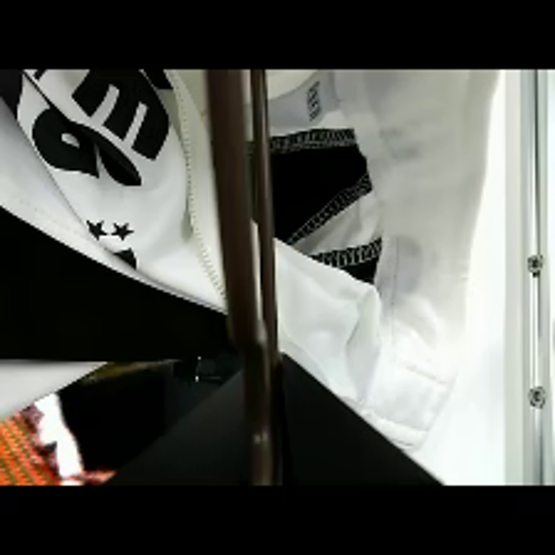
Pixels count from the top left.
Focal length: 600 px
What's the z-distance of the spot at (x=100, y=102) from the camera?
21.4 centimeters.

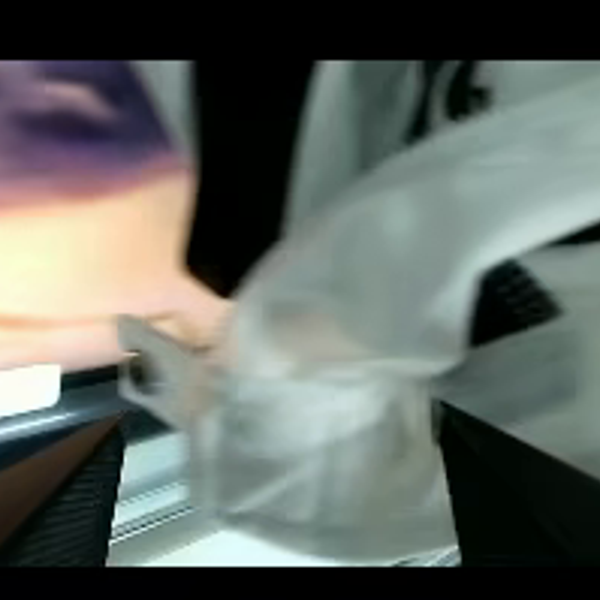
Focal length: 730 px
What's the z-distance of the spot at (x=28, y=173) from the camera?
17.1 centimeters.

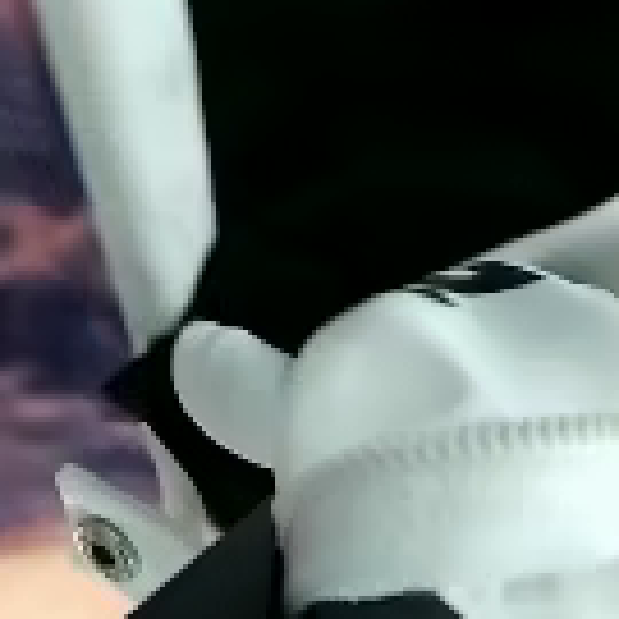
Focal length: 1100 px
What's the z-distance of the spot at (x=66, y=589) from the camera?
26.7 centimeters.

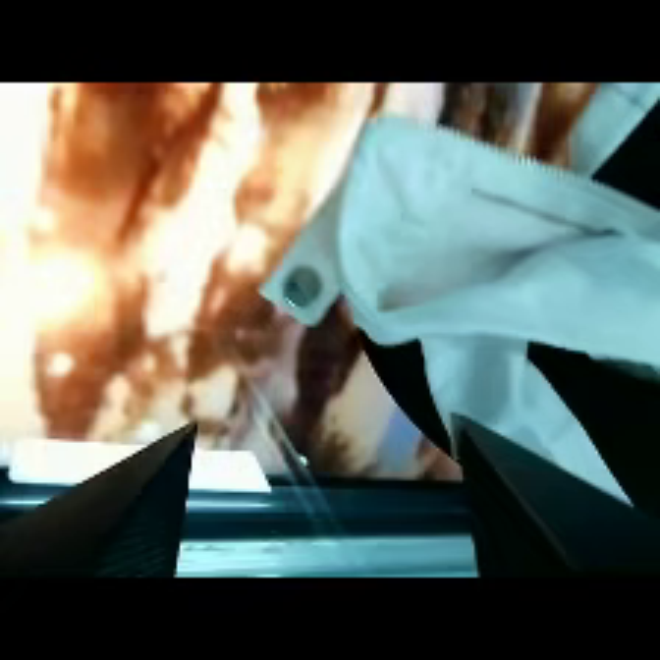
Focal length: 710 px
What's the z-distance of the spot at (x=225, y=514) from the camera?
29.1 centimeters.

